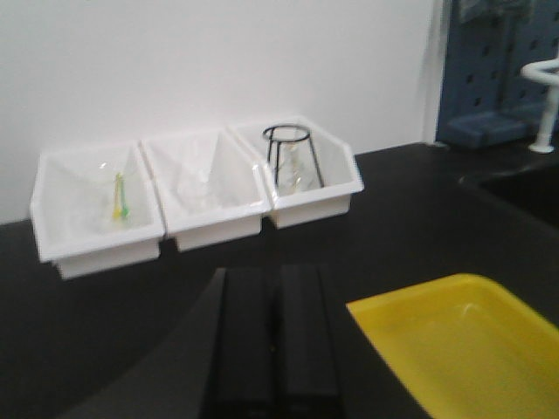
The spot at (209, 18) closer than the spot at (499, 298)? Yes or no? No
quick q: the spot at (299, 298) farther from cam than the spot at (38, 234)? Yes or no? No
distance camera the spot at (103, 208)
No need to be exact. 73 cm
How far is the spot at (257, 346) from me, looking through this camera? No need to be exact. 9 cm
